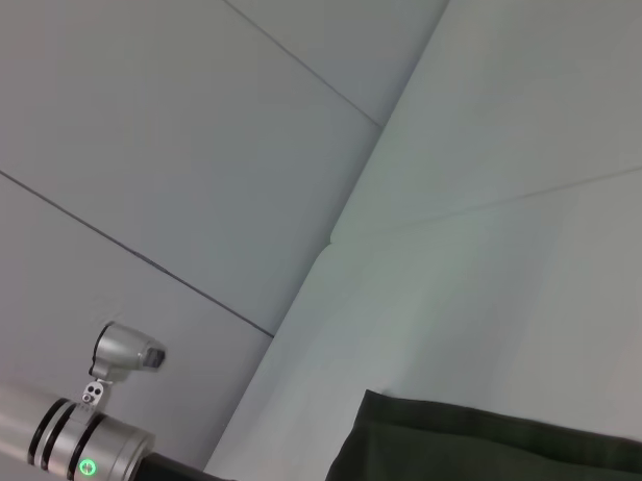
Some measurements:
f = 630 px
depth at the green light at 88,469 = 48.1 cm
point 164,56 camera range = 90.7 cm
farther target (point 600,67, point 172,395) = Point 172,395
